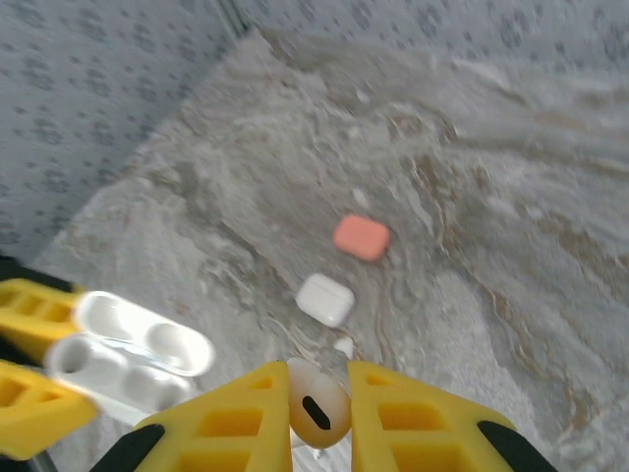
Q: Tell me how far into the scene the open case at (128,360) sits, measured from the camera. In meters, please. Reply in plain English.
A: The camera's distance to the open case at (128,360) comes out to 0.159 m.
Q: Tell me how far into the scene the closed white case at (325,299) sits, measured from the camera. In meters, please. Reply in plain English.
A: Judging by eye, the closed white case at (325,299) is 0.394 m from the camera.
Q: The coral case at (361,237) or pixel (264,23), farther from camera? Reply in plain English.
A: Depth comparison of the coral case at (361,237) and pixel (264,23): the farther is pixel (264,23).
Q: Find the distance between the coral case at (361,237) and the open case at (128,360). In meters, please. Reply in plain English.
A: Measured in 3D, the distance from the coral case at (361,237) to the open case at (128,360) is 0.292 m.
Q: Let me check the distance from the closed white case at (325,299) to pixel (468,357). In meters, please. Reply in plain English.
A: A straight line from the closed white case at (325,299) to pixel (468,357) would be 0.143 m long.
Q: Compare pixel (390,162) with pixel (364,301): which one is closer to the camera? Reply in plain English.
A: Between pixel (390,162) and pixel (364,301), the one more in the foreground is pixel (364,301).
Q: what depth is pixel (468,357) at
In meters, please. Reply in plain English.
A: In camera coordinates, pixel (468,357) has a depth of 0.342 m.
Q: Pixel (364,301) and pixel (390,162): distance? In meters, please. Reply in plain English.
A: The real-world distance between pixel (364,301) and pixel (390,162) is approximately 0.182 m.
